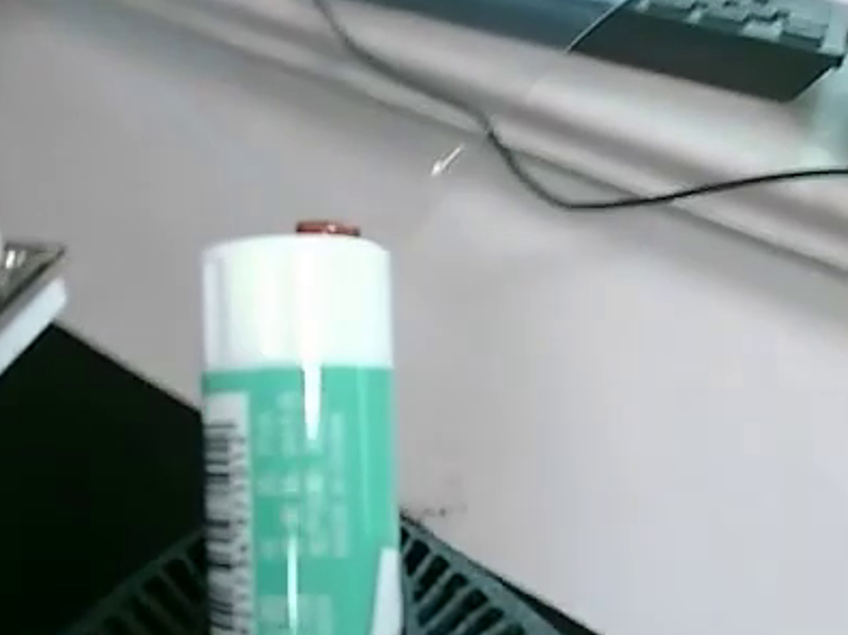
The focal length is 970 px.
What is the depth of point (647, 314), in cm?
39.6
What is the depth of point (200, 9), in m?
0.448
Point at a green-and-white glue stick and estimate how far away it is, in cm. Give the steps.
Pixel: (295, 408)
Endpoints: (208, 562), (399, 555)
Span in pixels = √((399 − 208)² + (562 − 555)²) = 191 px
Physical span ≈ 2.1 cm
Depth = focal length × physical span / span in pixels = 970 × 2.1 / 191 = 10.7 cm
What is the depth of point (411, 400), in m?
0.504
